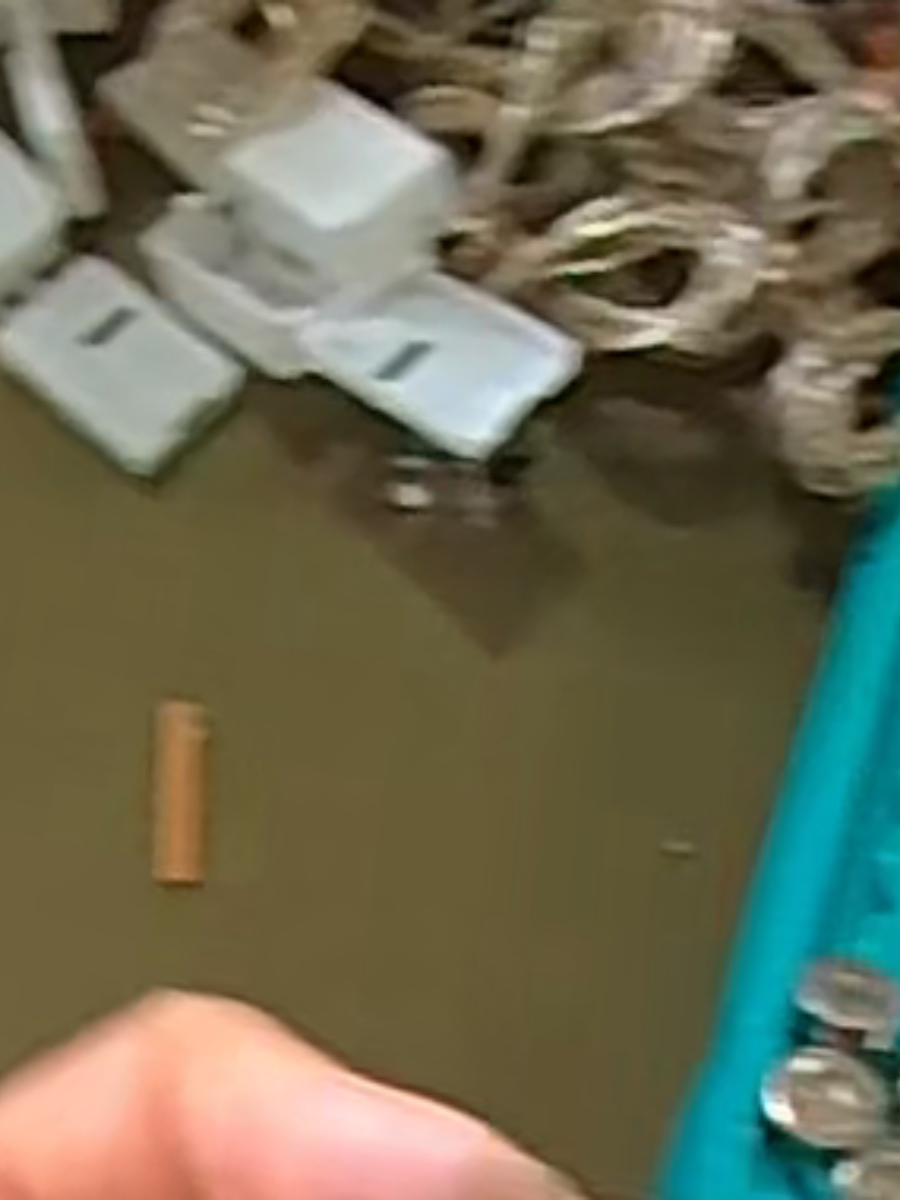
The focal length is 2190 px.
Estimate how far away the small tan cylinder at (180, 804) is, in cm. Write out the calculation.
Opposite edges: (182, 699), (175, 886)
Physical size ~ 2.2 cm
Size in pixels = sqrt((182 - 175)**2 + (886 - 699)**2) = 187 px
Depth = focal length * physical size / size in pixels = 2190 * 2.2 / 187 = 25.8 cm
